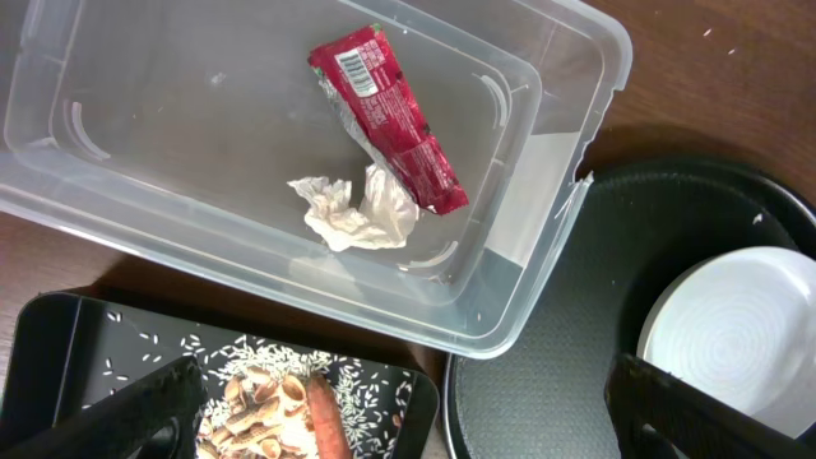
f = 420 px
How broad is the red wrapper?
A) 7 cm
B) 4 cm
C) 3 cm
B) 4 cm
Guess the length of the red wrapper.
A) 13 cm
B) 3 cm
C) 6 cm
A) 13 cm
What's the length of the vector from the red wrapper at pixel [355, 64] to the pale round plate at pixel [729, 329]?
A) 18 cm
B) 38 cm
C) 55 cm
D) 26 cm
B) 38 cm
